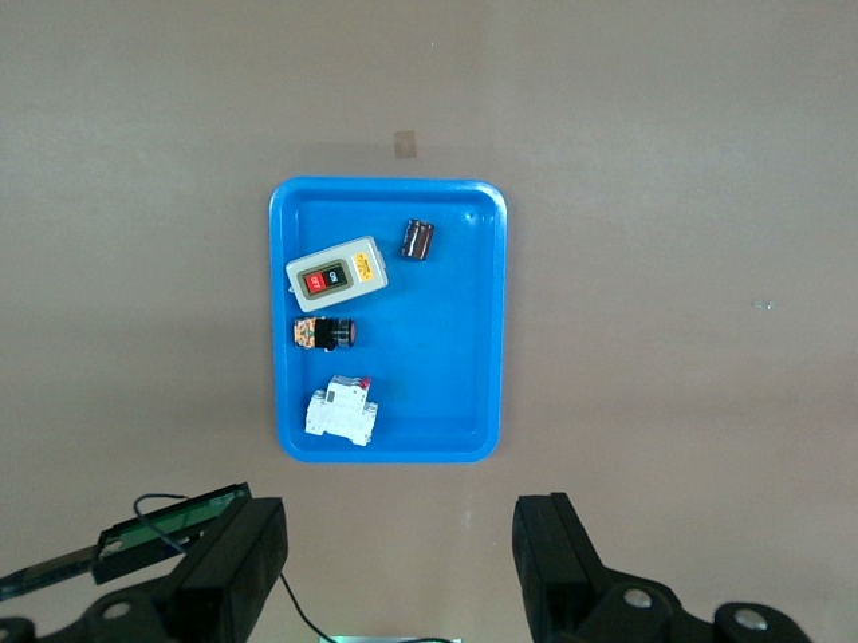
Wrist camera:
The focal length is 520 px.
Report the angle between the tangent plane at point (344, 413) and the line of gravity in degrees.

82

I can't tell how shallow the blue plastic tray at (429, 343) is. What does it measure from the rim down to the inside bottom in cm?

3.1

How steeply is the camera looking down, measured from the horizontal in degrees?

80

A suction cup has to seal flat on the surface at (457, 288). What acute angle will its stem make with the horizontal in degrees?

90

